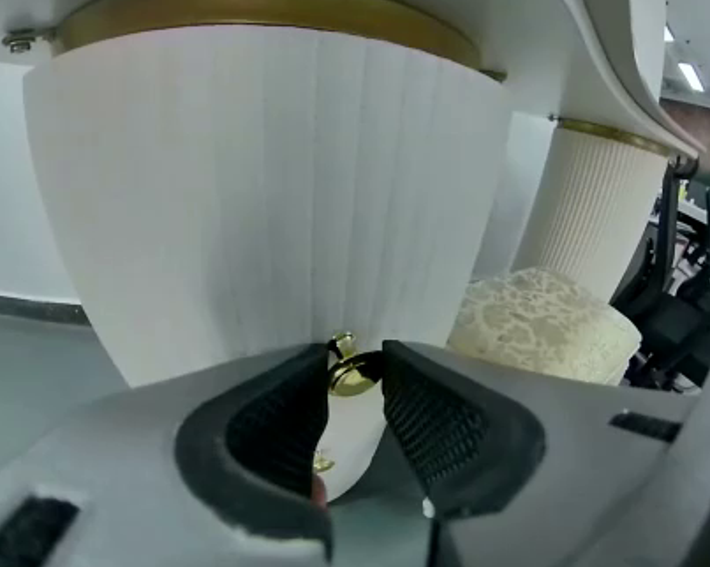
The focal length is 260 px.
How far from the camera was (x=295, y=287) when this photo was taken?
98 mm

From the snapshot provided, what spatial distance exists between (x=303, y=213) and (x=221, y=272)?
34 millimetres

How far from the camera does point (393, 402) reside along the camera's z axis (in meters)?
0.12

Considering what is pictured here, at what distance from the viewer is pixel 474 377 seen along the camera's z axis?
0.278 feet

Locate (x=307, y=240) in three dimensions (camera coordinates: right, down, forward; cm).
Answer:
(-1.6, -1.4, 8.9)

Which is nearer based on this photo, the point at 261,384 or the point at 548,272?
the point at 261,384

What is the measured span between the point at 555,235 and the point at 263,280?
0.66 meters

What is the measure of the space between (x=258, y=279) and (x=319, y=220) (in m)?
0.03

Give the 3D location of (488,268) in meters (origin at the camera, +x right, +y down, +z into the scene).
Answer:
(0.543, -0.043, 1.025)

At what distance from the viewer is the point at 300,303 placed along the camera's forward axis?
102 mm

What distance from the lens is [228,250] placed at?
0.08 metres

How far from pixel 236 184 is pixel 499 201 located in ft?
3.19

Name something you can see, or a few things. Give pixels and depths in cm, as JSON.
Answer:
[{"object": "ribbed white pedestal", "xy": [263, 189], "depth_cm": 7.2}, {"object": "small gold knob", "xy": [349, 375], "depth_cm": 11.7}]

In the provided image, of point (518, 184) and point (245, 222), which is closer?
point (245, 222)

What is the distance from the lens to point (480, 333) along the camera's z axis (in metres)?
0.36

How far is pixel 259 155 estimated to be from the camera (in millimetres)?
66

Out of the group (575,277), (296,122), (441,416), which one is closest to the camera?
(296,122)

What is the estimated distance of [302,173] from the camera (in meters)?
0.07
